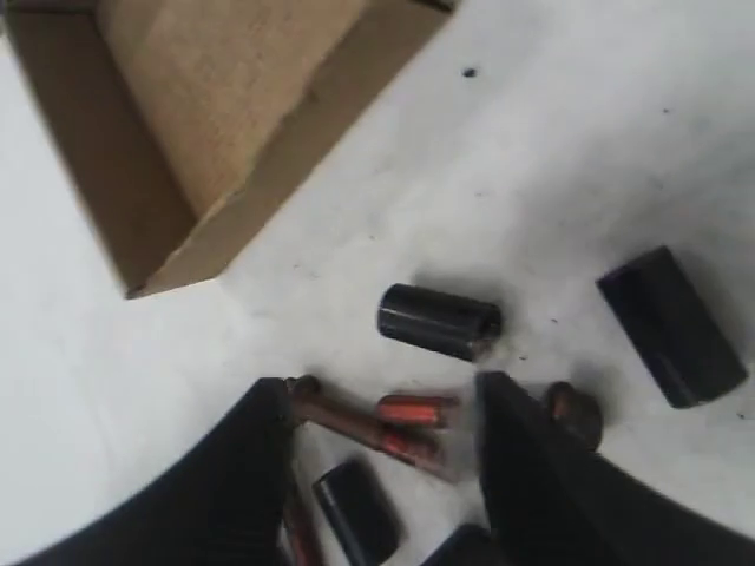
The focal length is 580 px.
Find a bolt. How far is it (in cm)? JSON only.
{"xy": [375, 426], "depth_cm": 20.0}
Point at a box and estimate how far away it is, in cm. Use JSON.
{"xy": [214, 118], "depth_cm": 23.4}
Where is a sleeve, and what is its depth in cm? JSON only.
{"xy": [439, 322], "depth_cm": 16.6}
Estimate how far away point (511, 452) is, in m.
0.096
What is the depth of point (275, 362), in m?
0.233
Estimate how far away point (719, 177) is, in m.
0.134
